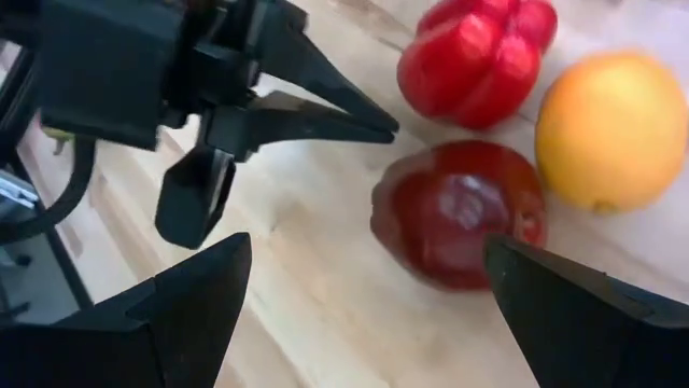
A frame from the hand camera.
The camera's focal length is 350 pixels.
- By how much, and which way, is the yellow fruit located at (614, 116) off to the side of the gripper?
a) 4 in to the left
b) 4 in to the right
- b) 4 in to the right
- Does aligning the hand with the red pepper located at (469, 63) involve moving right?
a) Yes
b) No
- a) Yes
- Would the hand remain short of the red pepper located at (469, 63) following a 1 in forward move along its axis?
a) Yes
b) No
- a) Yes
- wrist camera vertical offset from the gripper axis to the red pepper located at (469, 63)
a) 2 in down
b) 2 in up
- b) 2 in up
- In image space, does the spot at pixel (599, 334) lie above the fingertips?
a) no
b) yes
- a) no
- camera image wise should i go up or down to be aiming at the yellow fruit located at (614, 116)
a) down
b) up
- b) up
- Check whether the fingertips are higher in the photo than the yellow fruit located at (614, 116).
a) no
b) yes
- a) no
